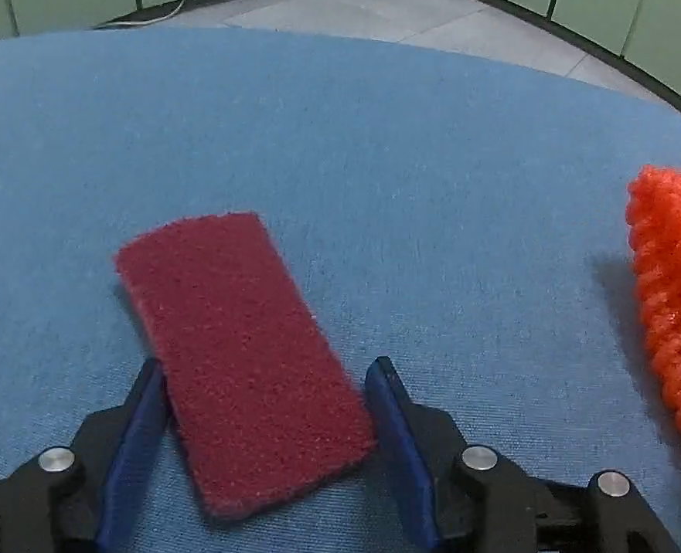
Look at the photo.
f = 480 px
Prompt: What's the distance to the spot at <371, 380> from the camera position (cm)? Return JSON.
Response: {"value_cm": 11.6}

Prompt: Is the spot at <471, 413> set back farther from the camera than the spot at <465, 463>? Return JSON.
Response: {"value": true}

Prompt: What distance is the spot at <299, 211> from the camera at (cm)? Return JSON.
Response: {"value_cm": 16.6}

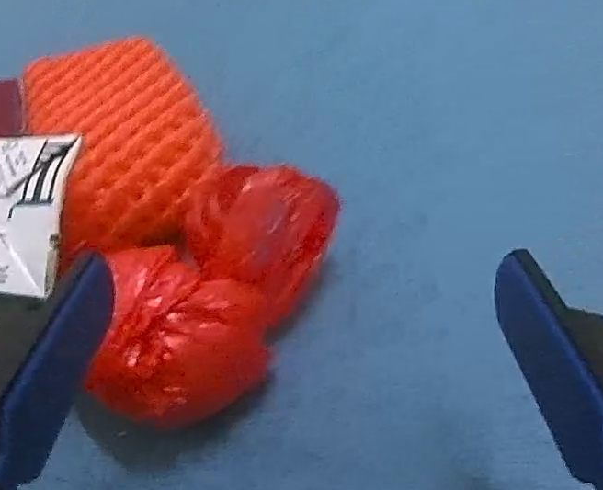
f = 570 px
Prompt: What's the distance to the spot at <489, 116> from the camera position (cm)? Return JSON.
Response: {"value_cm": 22.0}

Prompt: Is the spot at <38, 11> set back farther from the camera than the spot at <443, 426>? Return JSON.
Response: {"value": true}

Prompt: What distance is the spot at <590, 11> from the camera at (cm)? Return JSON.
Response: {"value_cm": 25.5}

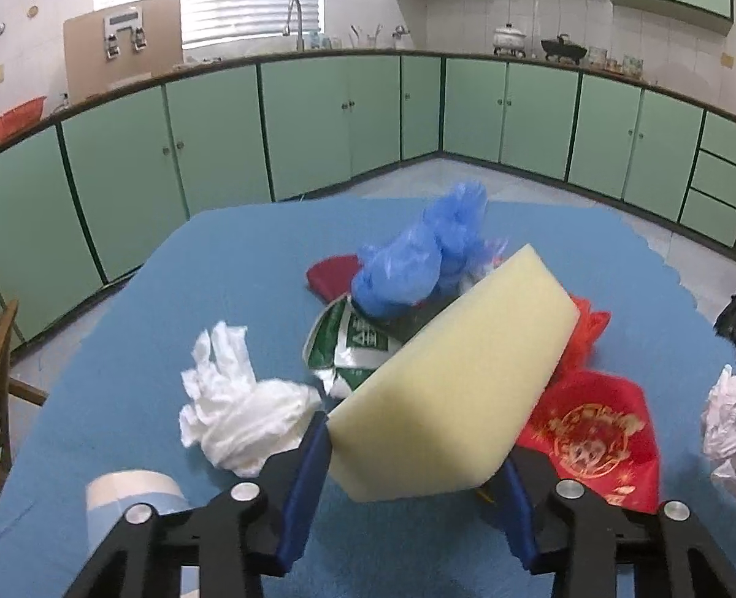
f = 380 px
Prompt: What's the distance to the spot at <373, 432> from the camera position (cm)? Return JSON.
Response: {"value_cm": 9.2}

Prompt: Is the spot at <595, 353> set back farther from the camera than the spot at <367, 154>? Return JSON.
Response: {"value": false}

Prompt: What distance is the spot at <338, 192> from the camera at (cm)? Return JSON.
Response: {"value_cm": 191.5}

